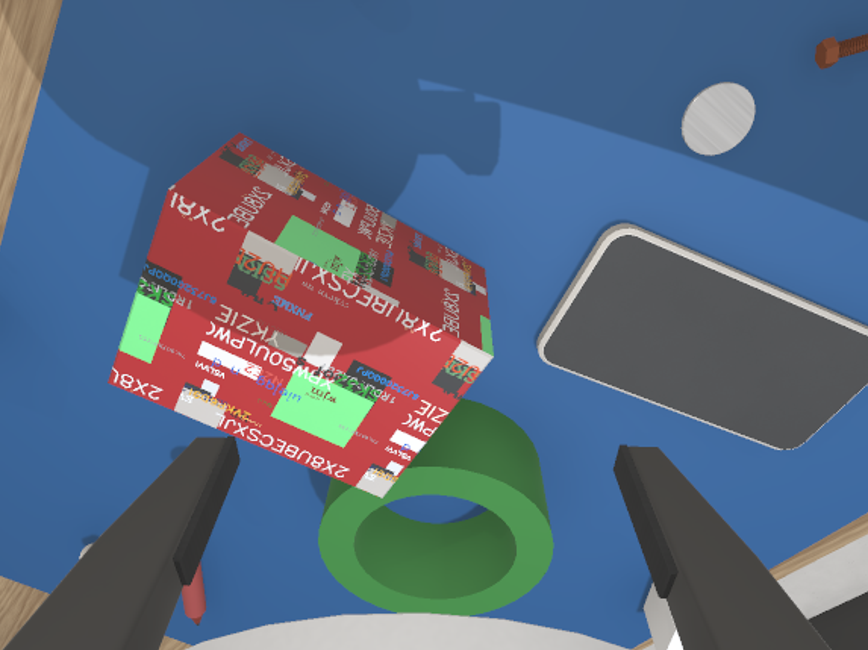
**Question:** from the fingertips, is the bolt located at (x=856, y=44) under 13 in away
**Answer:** yes

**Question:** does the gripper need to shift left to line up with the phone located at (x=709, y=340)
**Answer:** no

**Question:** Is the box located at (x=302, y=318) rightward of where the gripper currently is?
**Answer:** no

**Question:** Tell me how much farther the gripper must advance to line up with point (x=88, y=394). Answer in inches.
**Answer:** 5.4 in

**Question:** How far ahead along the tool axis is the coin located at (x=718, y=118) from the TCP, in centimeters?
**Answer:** 12.7 cm

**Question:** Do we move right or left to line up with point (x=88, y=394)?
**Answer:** left

